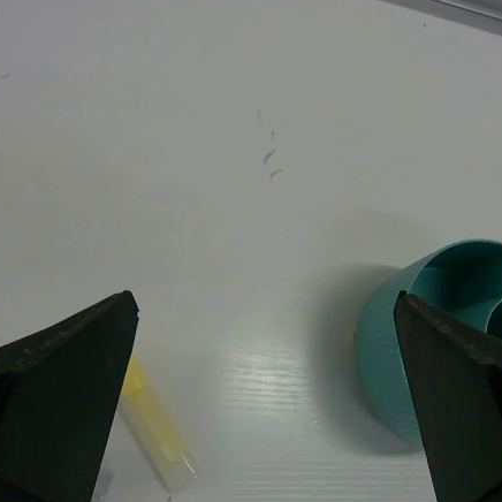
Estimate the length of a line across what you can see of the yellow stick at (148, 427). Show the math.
Actual size ≈ 2.4 cm
Opposite edges: (136, 435), (168, 417)
Apparent size = √((168 − 136)² + (435 − 417)²) = 37 px
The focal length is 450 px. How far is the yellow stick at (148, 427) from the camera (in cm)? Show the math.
Distance from the camera = focal length × actual size / apparent size = 450 × 2.4 / 37 = 29.2 cm
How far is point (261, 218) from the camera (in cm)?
37.8
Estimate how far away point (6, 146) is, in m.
0.34
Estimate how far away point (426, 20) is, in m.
0.50
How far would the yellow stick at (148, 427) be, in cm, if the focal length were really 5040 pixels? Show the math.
Distance from the camera = focal length × actual size / apparent size = 5040 × 2.4 / 37 = 326.9 cm
